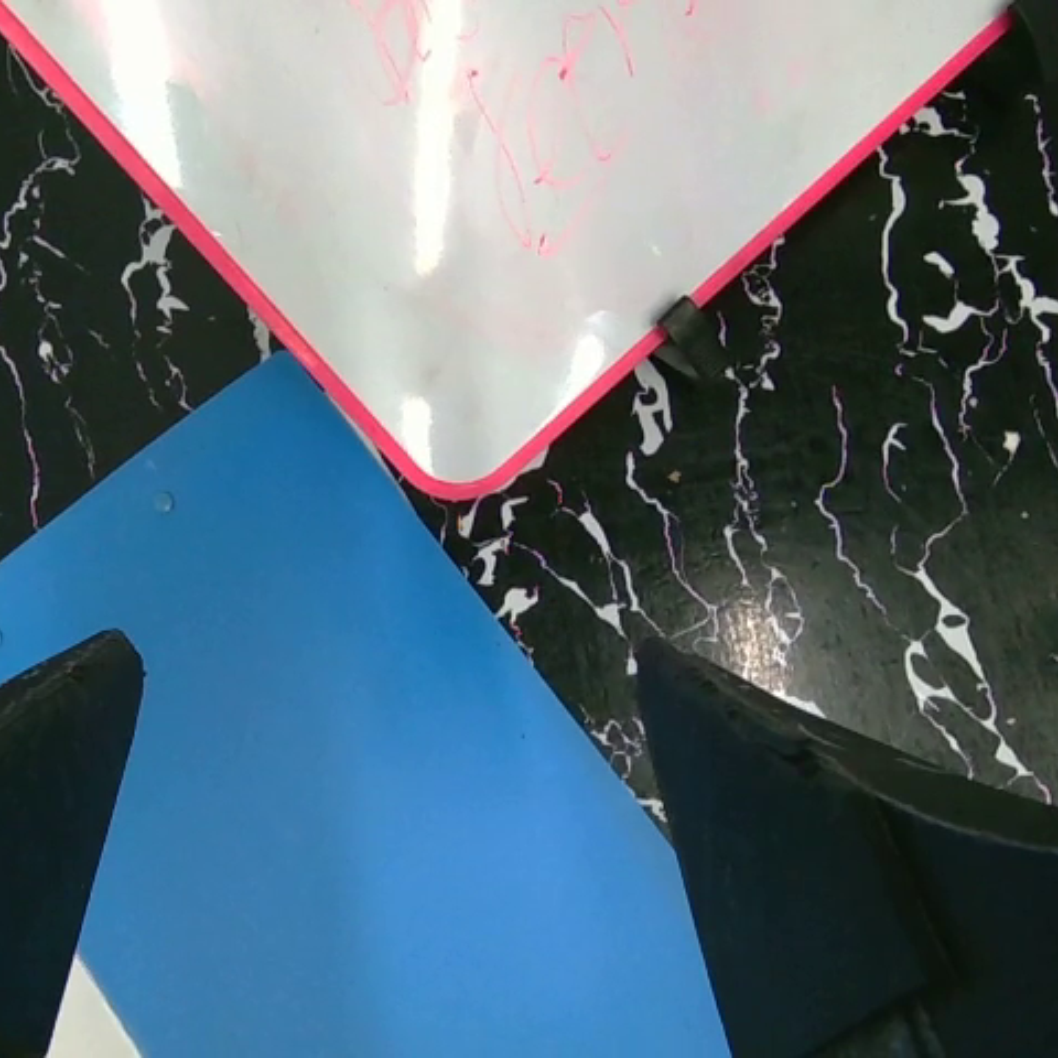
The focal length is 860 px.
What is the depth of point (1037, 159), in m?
0.303
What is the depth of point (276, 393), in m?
0.332
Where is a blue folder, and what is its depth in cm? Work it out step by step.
Position in the image: (378, 854)
Edge pixels: (112, 1002), (535, 673)
Size in the image = sqrt((535 - 112)^2 + (1002 - 673)^2) = 536 px
Physical size ≈ 19.8 cm
Depth = focal length * physical size / size in the image = 860 * 19.8 / 536 = 31.8 cm
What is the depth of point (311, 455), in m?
0.328
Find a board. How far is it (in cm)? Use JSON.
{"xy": [459, 197], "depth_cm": 26.0}
